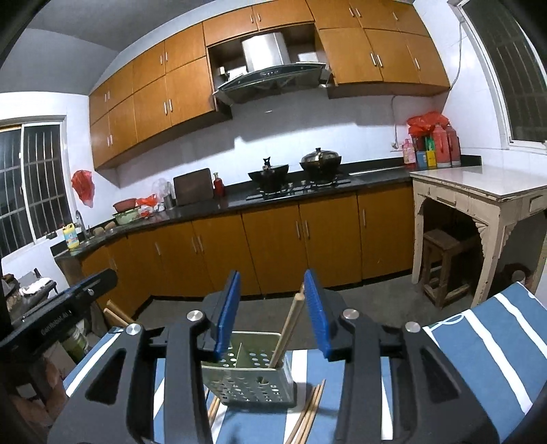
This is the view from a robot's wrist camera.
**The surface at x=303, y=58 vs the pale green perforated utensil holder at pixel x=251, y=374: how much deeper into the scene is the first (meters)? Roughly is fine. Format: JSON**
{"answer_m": 1.3}

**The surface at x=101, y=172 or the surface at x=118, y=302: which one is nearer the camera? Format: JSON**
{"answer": "surface at x=118, y=302"}

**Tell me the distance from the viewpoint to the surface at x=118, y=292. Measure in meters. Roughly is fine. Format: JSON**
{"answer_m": 1.4}

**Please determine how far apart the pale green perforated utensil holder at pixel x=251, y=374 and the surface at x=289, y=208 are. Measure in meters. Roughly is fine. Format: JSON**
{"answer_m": 1.2}

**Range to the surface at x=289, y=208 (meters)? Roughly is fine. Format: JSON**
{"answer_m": 1.3}

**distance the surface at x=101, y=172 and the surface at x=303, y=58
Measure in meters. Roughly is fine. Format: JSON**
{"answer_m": 2.5}

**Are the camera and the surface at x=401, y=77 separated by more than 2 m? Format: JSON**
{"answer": false}

